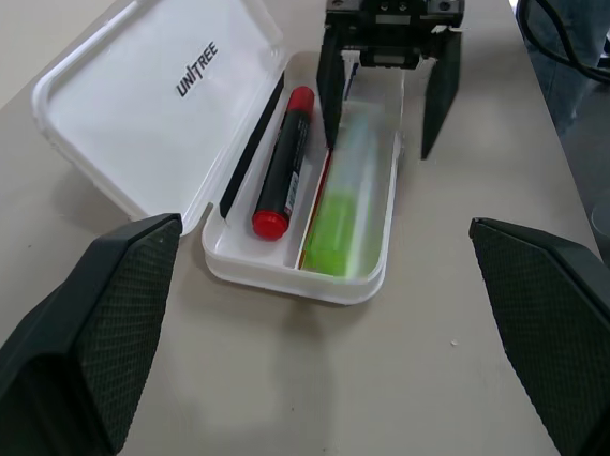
The estimated width of the red marker near (284, 162) is 1.7 cm.
Judging by eye, the red marker near (284, 162) is 24.4 cm from the camera.
Judging by eye, the lime-green marker near (345, 209) is 22.7 cm from the camera.
From the red marker near (284, 162) to the lime-green marker near (345, 209) it is 4.6 cm.
